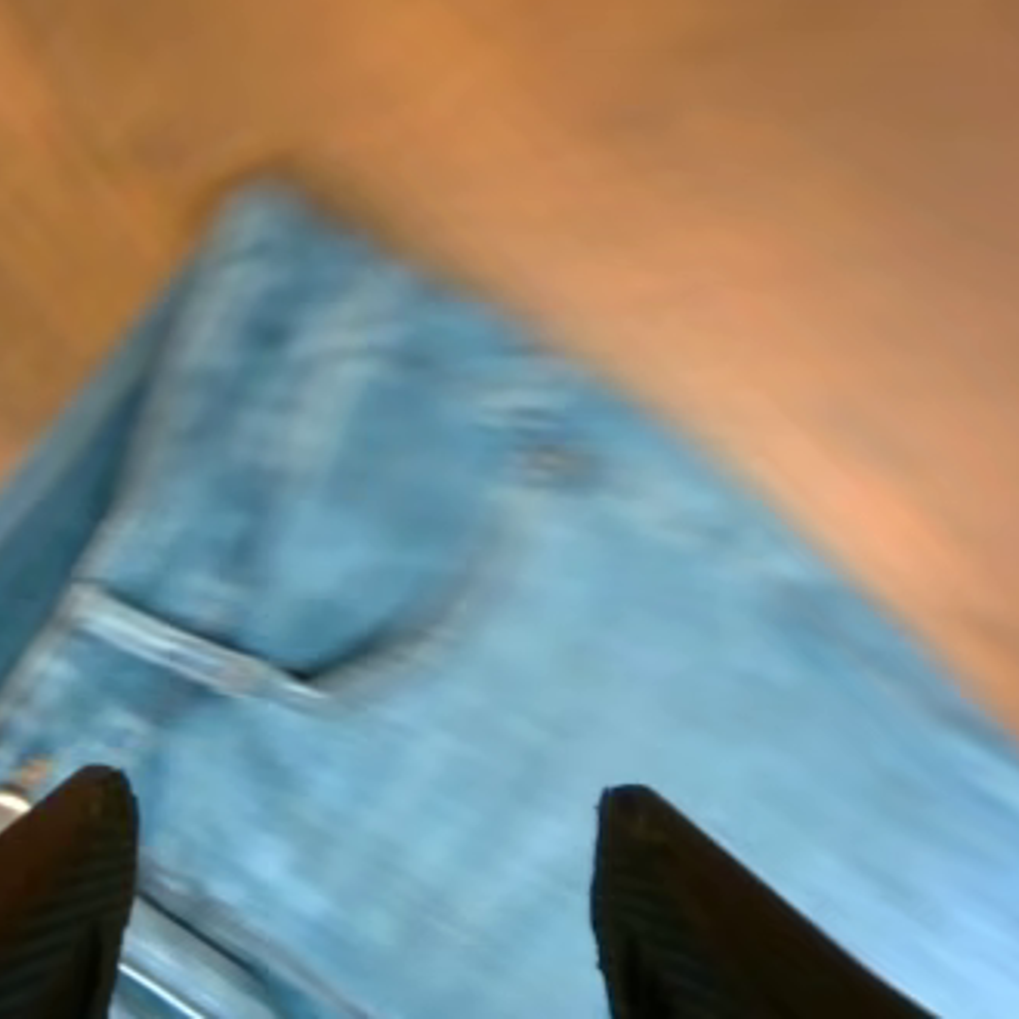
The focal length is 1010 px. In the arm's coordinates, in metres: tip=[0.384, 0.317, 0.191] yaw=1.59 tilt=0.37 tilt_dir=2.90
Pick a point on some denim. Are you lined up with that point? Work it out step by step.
Denim: at (356, 585)
Where the gripper would land: (300, 512)
Gap right in the image ≈ 0.017 m
Gap up in the image ≈ -0.021 m
Image right, in the arm's axes = (cos(yaw), sin(yaw)) = (cos(1.59), sin(1.59)) = (-0.019, 1.000)
Image up, in the arm's axes = (-sin(yaw), cos(yaw)) = (-1.000, -0.019)
Move = gap right · image right + gap up · image up = 0.017 · (-0.019, 1.000) + (-0.021) · (-1.000, -0.019) = (0.021, 0.017) m
New position = tip + move = (0.384, 0.317) + (0.021, 0.017) = (0.405, 0.334) m
Distance to move = √(0.021² + 0.017²) = 0.027 m
Lined up (within 0.02 m)? 0.027 ≥ 0.02, so no
